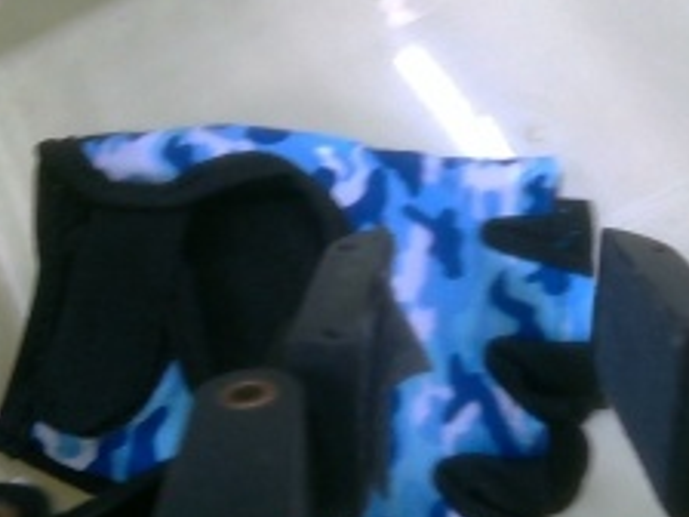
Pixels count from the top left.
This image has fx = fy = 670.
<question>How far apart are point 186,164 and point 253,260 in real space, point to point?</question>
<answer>0.023 m</answer>
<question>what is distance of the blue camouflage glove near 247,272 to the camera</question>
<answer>0.136 m</answer>
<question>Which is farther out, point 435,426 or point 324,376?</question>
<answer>Point 435,426</answer>
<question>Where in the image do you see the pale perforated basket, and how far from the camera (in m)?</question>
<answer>Not visible</answer>
